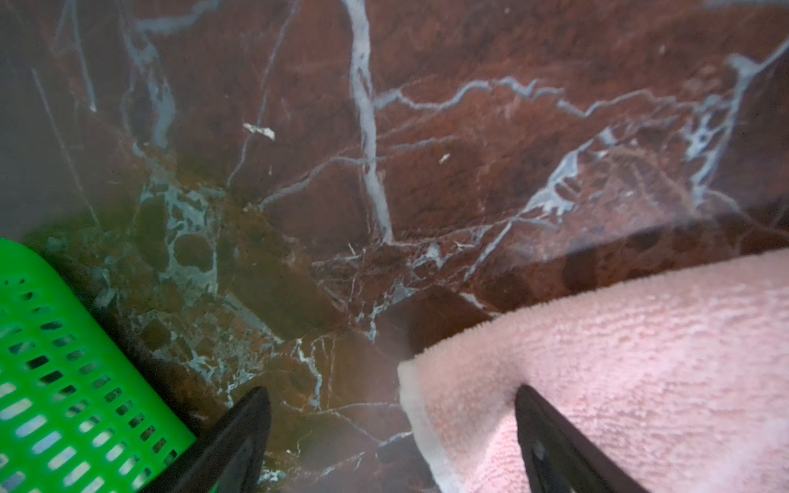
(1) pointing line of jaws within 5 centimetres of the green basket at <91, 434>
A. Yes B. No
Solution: B
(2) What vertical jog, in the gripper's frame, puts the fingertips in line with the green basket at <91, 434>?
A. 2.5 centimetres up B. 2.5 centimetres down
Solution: B
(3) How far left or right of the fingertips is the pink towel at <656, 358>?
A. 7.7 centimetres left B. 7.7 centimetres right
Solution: B
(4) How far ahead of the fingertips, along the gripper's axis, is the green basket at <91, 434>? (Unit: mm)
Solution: 7 millimetres
